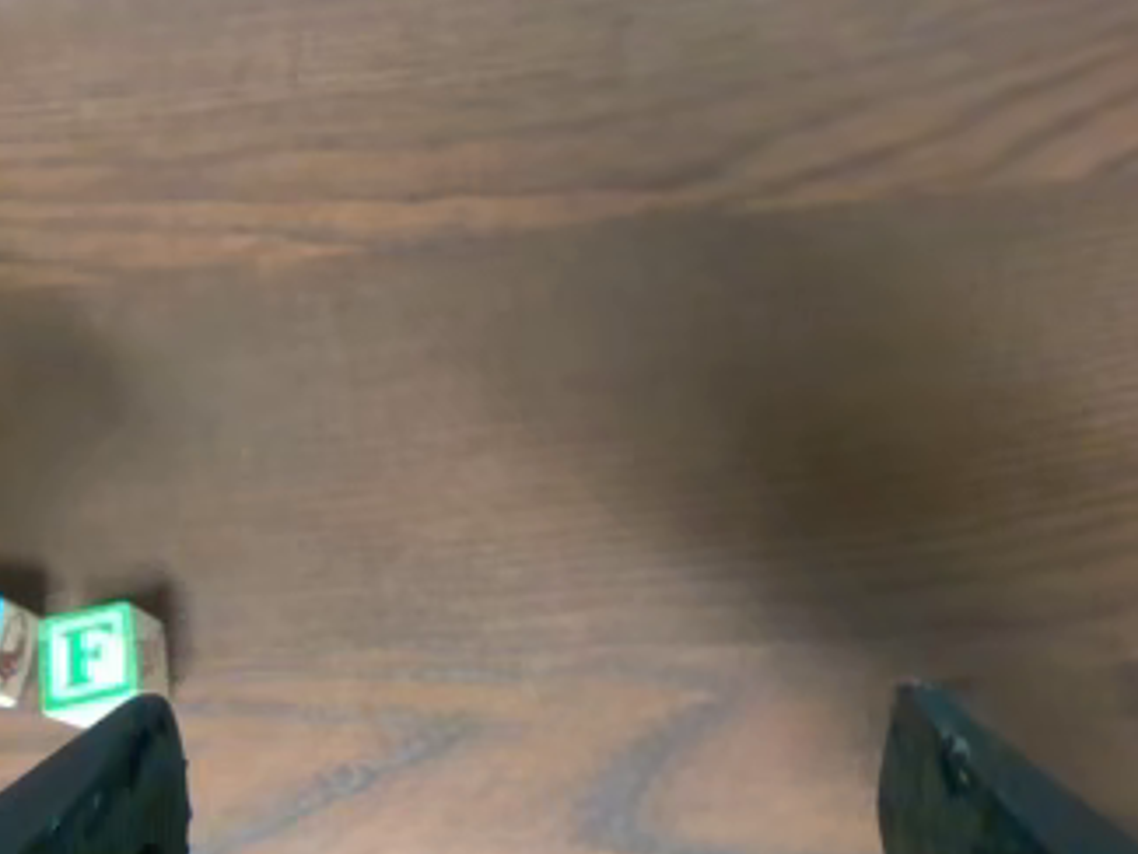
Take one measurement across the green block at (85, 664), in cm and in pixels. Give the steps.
Actual size ≈ 3.6 cm
Edges: (41, 671), (162, 654)
Size in pixels = sqrt((162 - 41)^2 + (671 - 654)^2) = 122 px
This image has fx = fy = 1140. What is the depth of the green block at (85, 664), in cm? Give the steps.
Distance = focal length * actual size / size in pixels = 1140 * 3.6 / 122 = 33.6 cm
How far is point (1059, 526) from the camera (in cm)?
37.4
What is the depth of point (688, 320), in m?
0.416
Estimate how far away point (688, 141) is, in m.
0.448
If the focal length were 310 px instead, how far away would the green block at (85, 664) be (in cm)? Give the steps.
Distance = focal length * actual size / size in pixels = 310 * 3.6 / 122 = 9.1 cm
